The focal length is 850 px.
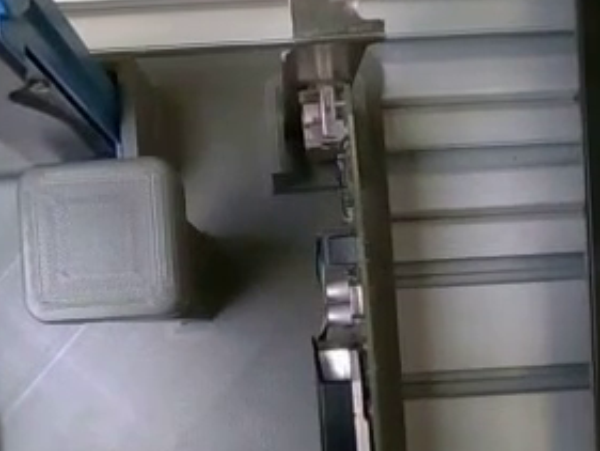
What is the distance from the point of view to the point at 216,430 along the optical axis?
28.4 cm

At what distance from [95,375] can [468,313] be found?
0.131 metres

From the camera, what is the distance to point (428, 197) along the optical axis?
0.980 ft

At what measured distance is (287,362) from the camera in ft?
0.940

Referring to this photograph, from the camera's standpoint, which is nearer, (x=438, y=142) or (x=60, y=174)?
(x=60, y=174)

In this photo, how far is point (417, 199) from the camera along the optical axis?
298 millimetres

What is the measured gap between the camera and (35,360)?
0.937ft

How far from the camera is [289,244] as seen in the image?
11.46 inches

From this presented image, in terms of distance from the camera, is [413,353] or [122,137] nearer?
[122,137]

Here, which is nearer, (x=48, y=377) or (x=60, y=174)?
(x=60, y=174)

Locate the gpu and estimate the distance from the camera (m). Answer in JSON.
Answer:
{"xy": [355, 437], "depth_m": 0.212}

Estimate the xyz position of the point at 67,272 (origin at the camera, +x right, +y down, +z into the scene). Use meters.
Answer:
(-0.042, 0.009, 0.152)

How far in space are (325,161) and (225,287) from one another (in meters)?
0.054

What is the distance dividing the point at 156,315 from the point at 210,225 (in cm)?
13.8

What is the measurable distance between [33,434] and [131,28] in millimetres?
145

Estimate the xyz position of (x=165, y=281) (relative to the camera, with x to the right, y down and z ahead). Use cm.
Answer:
(-2.4, 1.0, 15.3)

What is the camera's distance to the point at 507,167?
0.299 meters

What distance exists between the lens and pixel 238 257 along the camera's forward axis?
290 mm
